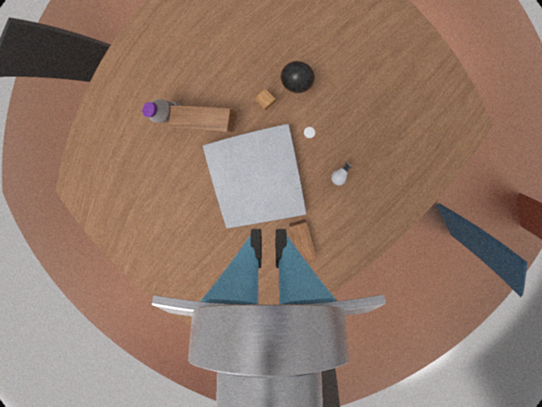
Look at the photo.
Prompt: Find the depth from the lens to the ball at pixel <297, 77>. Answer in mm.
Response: 321 mm

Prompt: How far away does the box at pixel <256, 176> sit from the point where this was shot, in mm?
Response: 427 mm

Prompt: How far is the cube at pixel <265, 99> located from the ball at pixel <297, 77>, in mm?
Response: 79 mm

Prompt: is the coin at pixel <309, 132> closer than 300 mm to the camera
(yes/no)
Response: no

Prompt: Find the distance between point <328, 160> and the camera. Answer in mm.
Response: 430 mm

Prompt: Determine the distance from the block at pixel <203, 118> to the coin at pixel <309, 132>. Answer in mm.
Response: 217 mm

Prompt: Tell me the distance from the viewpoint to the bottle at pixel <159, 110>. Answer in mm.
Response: 335 mm

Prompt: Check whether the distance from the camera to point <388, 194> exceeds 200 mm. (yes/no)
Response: yes

